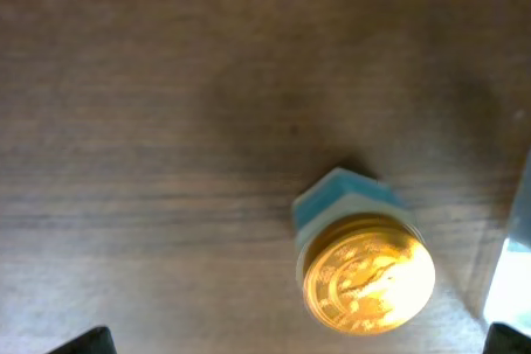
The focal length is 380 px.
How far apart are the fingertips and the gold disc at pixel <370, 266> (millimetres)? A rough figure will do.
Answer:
31 mm
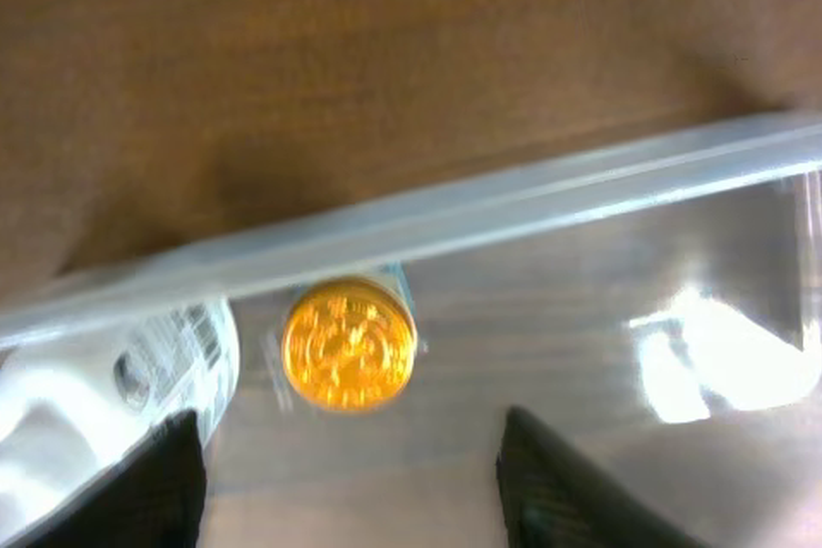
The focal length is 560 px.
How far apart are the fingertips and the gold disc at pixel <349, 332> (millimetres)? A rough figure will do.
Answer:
70 mm
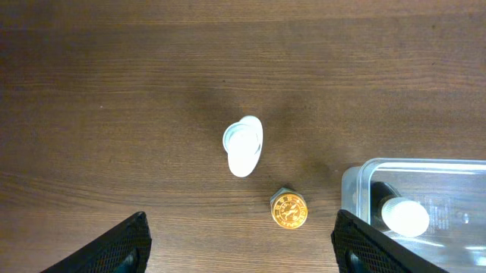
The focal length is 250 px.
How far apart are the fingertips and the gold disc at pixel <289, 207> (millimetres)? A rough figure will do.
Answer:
192 mm
